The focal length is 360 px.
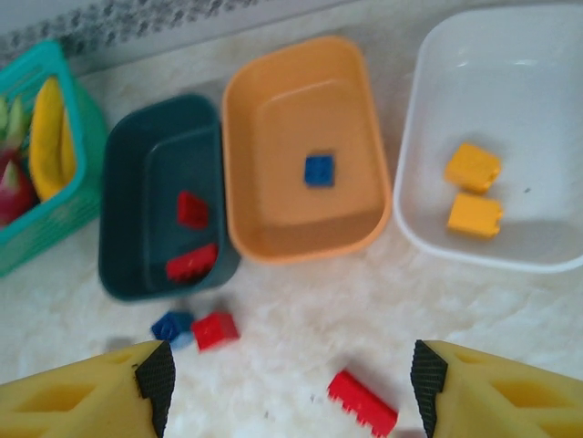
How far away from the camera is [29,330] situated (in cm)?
50.4

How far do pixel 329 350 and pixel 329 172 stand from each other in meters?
0.19

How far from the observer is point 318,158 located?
40.4cm

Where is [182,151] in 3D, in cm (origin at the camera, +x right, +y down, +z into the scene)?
(-15.1, -9.9, 49.4)

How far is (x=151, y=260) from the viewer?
465 millimetres

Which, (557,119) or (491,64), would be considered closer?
(557,119)

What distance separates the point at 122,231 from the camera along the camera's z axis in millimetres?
451

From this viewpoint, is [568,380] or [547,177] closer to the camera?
[568,380]

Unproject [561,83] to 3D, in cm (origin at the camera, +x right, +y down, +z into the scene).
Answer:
(27.2, -14.0, 35.7)

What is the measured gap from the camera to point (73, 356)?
468 millimetres

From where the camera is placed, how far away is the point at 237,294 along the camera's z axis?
16.43 inches

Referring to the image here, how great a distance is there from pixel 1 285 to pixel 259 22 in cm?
55.5

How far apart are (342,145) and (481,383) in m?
0.37

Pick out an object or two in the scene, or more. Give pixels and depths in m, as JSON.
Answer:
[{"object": "white tub", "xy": [492, 82], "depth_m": 0.381}, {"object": "orange tub", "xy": [291, 109], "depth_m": 0.449}, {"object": "dark teal tub", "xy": [137, 182], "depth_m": 0.485}]

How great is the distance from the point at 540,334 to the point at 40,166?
0.62 meters

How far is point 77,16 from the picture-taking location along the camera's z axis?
1.641ft

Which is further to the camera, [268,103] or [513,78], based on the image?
[268,103]

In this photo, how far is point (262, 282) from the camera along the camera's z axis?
1.349 ft
